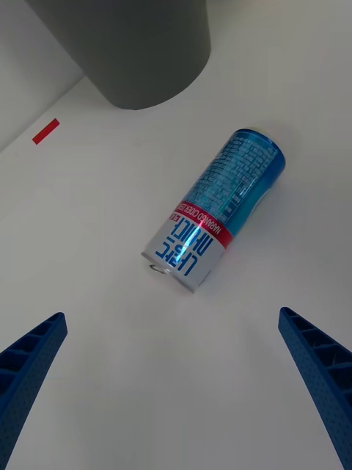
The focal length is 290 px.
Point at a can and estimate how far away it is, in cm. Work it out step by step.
Position in the image: (215, 210)
Opposite edges: (166, 273), (269, 139)
Size in the image = sqrt((269 - 166)^2 + (273 - 139)^2) = 169 px
True size ≈ 12.9 cm
Depth = focal length * true size / size in the image = 290 * 12.9 / 169 = 22.1 cm
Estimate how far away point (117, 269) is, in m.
0.278
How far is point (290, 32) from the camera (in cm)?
32.0
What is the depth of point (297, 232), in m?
0.233
